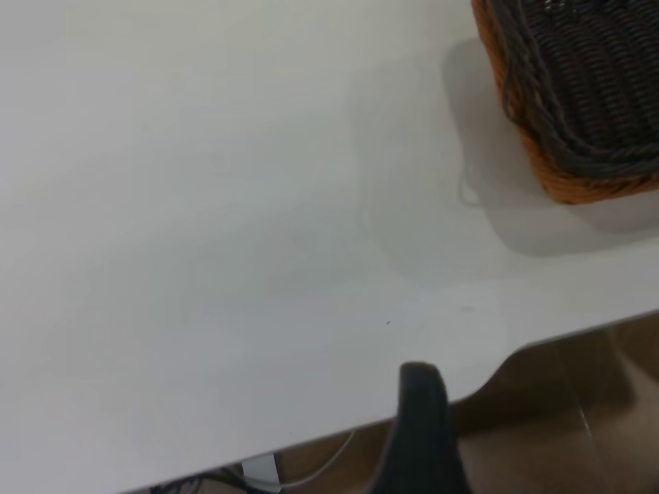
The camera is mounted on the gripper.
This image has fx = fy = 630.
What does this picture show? A mostly bare white tabletop seen from above, with part of a brown and black woven basket at the upper right and a brown floor below the table's edge.
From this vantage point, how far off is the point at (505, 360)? It's roughly 456 millimetres from the lens.
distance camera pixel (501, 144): About 517 millimetres from the camera.
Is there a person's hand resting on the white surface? No, there isn't.
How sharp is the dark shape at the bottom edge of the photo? Blurry and out of focus
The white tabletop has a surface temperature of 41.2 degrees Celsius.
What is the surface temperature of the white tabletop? The white tabletop's surface temperature is 41.2 degrees Celsius.
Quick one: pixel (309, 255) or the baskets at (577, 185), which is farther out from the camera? Pixel (309, 255) is deeper.
